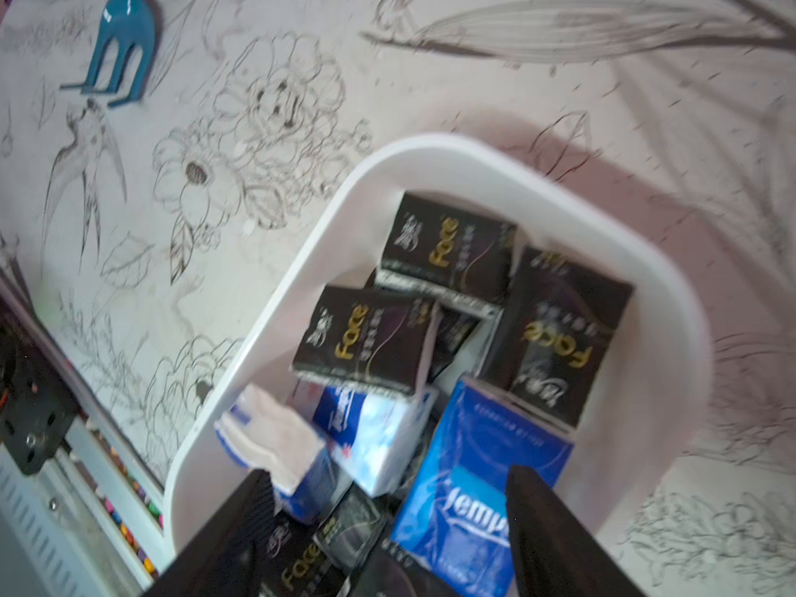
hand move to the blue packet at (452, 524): right: 2 cm / down: 7 cm / forward: 3 cm
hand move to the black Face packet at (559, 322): right: 7 cm / up: 0 cm / forward: 7 cm
